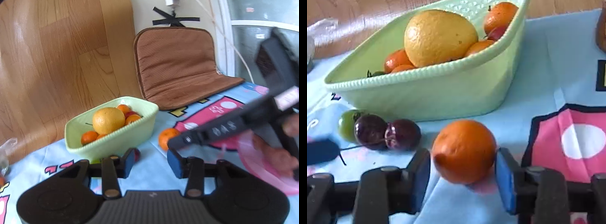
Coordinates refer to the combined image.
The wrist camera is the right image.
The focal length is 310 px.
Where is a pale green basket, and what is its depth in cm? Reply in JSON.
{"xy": [435, 86], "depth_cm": 20.2}
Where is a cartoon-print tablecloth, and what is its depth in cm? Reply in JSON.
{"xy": [551, 74], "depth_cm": 23.4}
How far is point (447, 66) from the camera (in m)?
0.186
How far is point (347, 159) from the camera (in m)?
0.241
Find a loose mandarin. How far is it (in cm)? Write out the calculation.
Pixel: (464, 150)
Endpoints: (459, 184), (468, 119)
Size in pixels = sqrt((468 - 459)**2 + (184 - 119)**2) = 66 px
Physical size ~ 3.1 cm
Depth = focal length * physical size / size in pixels = 310 * 3.1 / 66 = 14.6 cm
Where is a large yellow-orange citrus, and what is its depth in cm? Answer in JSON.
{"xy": [441, 39], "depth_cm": 25.1}
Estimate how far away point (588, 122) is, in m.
0.173
